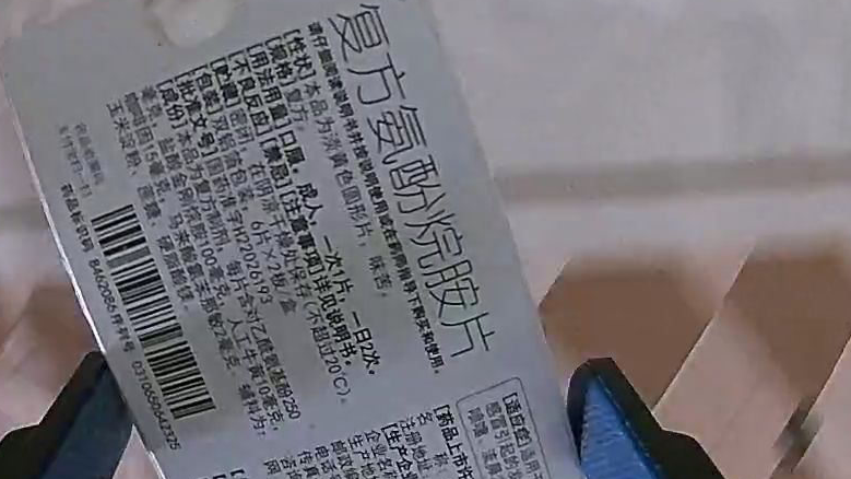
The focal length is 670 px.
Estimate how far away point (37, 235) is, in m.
0.289
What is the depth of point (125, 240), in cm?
11.3
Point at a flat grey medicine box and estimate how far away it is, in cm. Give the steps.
Pixel: (309, 275)
Edge pixels: (121, 387), (511, 239)
Size in pixels = sqrt((511 - 121)^2 + (387 - 239)^2) = 417 px
Real size ≈ 7.4 cm
Depth = focal length * real size / size in pixels = 670 * 7.4 / 417 = 11.9 cm
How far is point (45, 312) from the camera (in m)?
0.284
